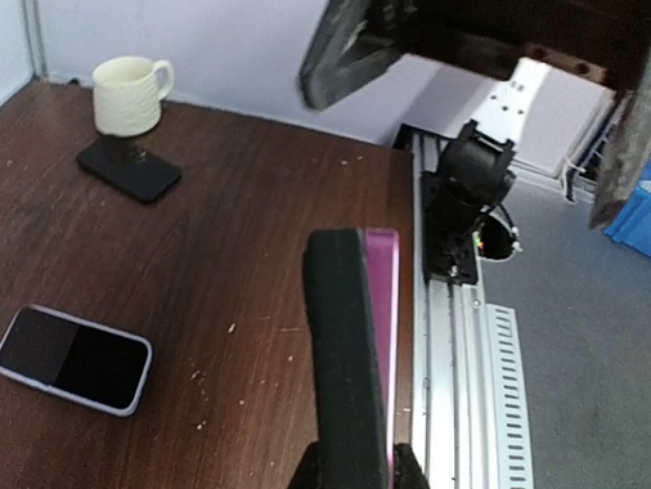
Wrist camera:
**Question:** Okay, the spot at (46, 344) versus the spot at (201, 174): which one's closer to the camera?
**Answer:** Pretty sure it's the spot at (46, 344).

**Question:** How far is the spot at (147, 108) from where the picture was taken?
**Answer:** I'd estimate 556 millimeters.

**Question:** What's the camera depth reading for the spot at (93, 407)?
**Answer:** Around 321 millimeters.

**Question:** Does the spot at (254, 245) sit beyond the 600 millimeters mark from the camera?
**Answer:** nope

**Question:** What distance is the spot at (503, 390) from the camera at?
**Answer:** Depth: 409 millimeters.

